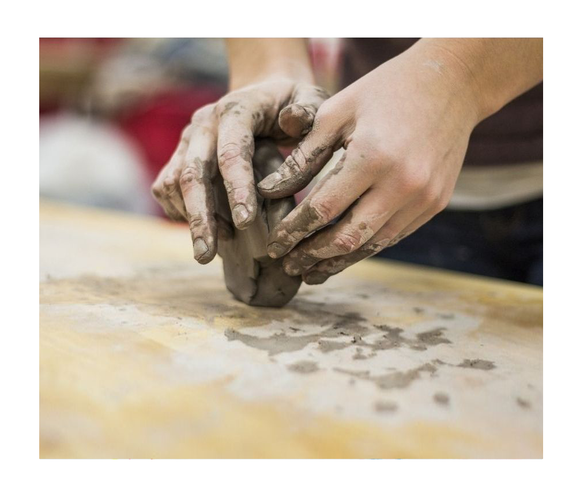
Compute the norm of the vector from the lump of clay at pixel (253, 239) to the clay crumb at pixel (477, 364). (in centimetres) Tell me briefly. My estimate is 16.3 cm.
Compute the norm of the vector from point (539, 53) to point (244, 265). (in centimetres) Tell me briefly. My estimate is 24.7 cm.
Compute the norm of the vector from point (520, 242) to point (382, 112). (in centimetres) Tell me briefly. My estimate is 26.6 cm.
